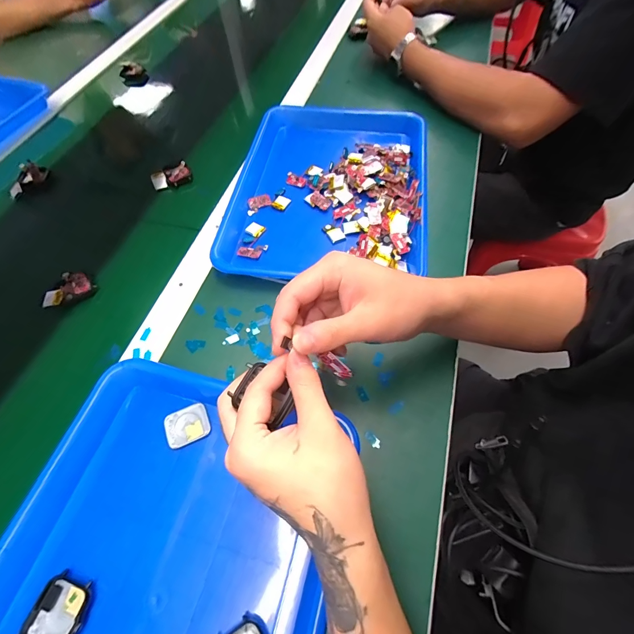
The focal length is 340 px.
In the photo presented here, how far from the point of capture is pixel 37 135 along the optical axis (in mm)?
624

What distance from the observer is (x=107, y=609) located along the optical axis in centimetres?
25.4

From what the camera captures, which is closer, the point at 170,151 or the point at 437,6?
the point at 437,6

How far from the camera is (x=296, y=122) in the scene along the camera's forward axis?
0.533 metres

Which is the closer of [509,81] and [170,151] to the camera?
[509,81]

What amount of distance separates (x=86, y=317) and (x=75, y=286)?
39 mm

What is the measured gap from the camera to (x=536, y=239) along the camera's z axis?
0.789 metres

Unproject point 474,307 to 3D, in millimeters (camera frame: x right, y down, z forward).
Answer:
(128, -8, 275)

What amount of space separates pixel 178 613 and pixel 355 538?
0.565ft

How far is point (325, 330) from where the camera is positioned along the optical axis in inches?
9.03

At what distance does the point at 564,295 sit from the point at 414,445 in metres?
0.200

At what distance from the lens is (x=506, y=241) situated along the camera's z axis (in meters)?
0.812

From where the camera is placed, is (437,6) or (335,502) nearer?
(335,502)

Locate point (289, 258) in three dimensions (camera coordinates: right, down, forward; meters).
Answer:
(-0.034, -0.072, 0.414)

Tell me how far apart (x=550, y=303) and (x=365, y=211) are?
0.226 meters

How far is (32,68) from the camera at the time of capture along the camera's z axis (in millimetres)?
839

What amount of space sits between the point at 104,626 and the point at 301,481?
0.208 meters

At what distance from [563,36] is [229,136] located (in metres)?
1.162

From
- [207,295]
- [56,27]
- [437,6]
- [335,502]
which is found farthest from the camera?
[56,27]

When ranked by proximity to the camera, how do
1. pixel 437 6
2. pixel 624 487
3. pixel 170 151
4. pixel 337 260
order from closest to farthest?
pixel 337 260, pixel 624 487, pixel 437 6, pixel 170 151

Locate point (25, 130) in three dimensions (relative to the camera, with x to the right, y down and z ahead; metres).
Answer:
(-0.507, -0.325, 0.588)

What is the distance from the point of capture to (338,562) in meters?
0.188

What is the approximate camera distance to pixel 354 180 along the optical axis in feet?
1.489
